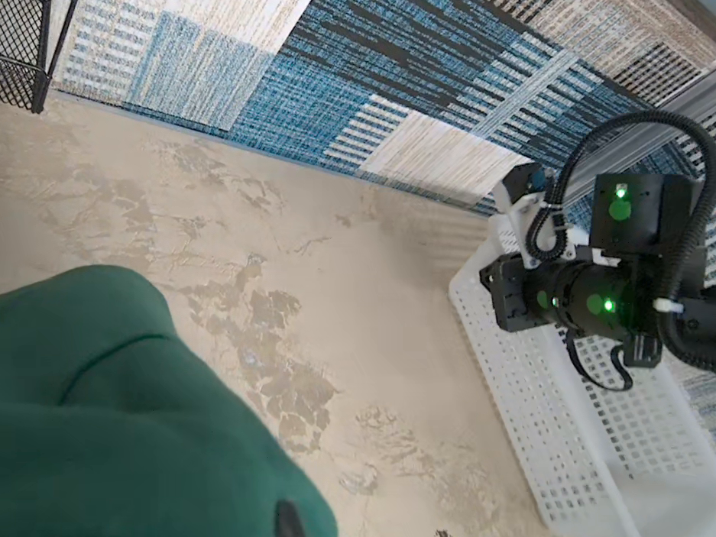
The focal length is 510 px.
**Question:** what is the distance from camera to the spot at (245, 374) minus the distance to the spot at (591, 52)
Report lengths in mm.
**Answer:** -231mm

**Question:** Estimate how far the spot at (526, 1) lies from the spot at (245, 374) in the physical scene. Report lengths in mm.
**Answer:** 470mm

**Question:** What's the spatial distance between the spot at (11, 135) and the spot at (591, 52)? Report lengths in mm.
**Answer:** 659mm

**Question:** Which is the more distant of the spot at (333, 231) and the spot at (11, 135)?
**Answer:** The spot at (333, 231)

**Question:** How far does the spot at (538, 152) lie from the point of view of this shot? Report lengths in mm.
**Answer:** 833mm

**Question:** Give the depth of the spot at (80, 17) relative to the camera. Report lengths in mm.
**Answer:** 421mm

